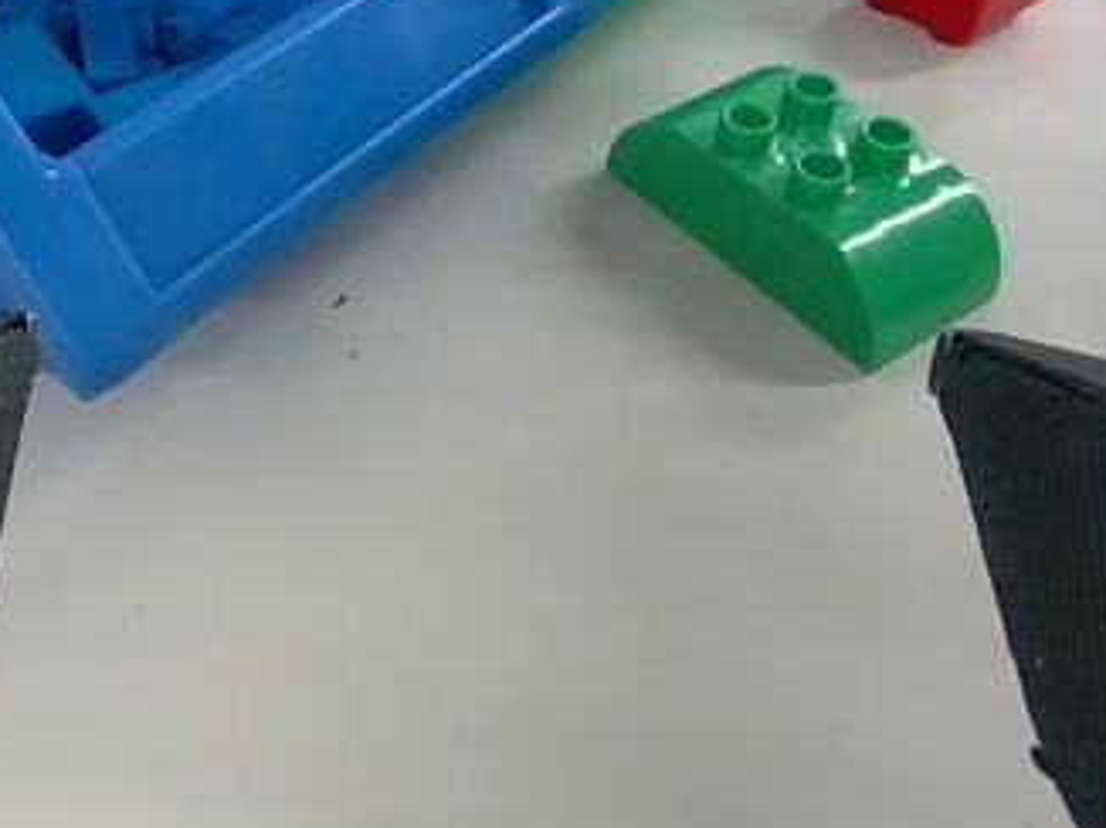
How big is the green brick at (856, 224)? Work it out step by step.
Physical size: about 5.8 cm
Edge pixels: (695, 99), (968, 311)
Size in pixels = sqrt((968 - 695)^2 + (311 - 99)^2) = 346 px
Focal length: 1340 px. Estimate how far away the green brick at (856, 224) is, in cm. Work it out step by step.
Depth = focal length * physical size / size in pixels = 1340 * 5.8 / 346 = 22.5 cm
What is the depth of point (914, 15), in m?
0.286
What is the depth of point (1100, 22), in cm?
28.8
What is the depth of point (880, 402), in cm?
20.8
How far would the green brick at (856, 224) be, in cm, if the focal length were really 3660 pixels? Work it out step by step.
Depth = focal length * physical size / size in pixels = 3660 * 5.8 / 346 = 61.4 cm
